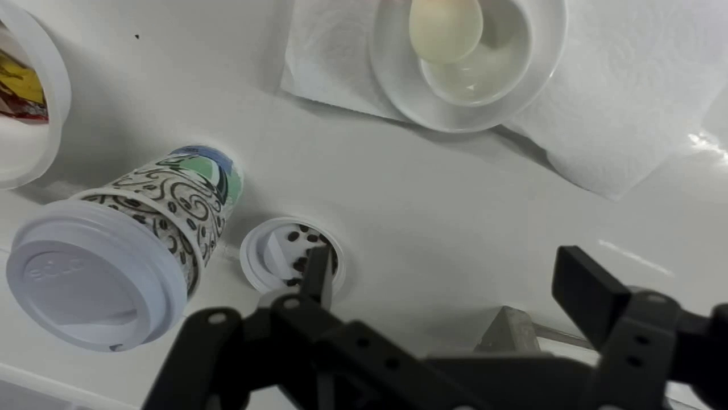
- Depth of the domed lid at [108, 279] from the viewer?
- 20.9 centimeters
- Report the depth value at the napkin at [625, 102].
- 28.3 centimeters
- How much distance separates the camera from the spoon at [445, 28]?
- 20.7 centimeters
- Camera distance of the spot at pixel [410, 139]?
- 31.4 centimeters
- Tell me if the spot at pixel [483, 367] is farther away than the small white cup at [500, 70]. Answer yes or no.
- No
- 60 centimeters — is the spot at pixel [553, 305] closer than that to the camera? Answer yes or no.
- Yes
